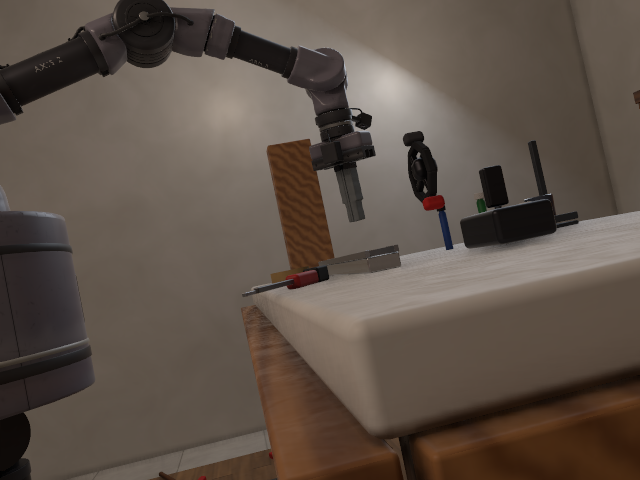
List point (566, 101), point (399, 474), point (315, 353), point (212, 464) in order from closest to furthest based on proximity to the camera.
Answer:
1. point (399, 474)
2. point (315, 353)
3. point (212, 464)
4. point (566, 101)

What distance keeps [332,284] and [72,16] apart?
10.453 feet

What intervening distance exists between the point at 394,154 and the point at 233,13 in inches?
49.44

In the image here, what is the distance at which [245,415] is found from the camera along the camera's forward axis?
3286 millimetres

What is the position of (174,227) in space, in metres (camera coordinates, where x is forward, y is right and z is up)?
(3.302, -0.819, 0.070)

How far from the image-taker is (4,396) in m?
0.725

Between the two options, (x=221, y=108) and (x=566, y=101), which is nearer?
(x=221, y=108)

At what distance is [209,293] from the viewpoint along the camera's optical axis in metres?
3.304

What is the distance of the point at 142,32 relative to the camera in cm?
93.6

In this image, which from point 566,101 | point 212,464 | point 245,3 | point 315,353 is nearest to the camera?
point 315,353

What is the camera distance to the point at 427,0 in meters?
3.616

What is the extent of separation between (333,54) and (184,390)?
8.544 feet

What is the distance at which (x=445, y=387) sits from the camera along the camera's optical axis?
279 mm

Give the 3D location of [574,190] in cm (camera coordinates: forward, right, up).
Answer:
(366.9, 159.1, 31.0)

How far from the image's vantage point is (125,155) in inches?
129.55

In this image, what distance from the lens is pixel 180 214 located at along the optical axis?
10.864 feet

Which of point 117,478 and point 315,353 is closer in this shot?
point 315,353

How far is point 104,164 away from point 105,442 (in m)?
1.519

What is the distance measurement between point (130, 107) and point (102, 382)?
153.2 centimetres

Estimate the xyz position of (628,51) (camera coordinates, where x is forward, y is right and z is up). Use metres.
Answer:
(3.342, 1.757, 1.074)

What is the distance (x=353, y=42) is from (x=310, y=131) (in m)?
0.611

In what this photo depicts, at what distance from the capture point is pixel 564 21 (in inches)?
147.28

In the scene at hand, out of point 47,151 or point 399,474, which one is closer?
point 399,474
